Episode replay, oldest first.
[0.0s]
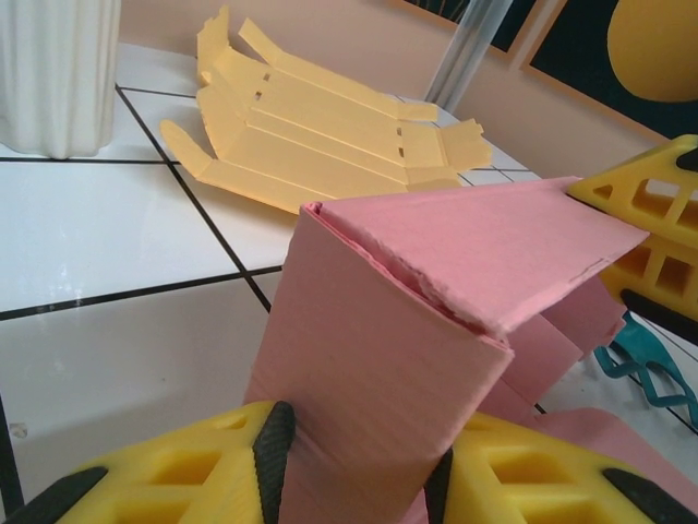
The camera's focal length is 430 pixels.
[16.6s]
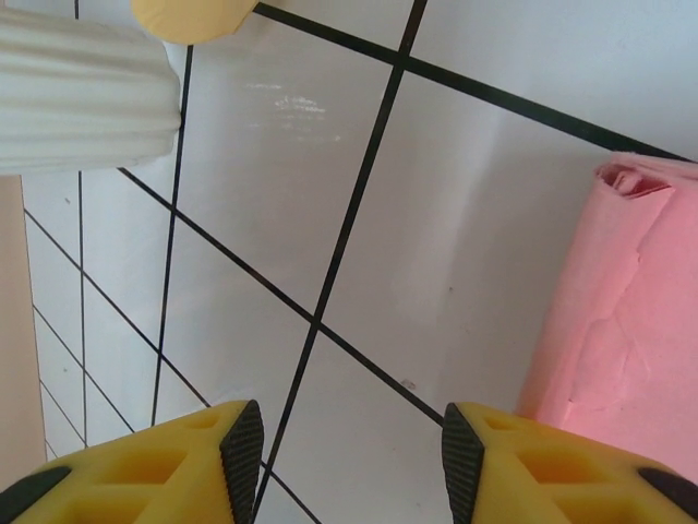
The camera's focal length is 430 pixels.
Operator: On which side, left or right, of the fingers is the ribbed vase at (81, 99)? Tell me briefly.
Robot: Going by the photo, left.
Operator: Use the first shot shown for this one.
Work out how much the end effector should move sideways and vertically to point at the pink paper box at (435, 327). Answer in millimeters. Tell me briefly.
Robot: 12 millimeters right and 36 millimeters up.
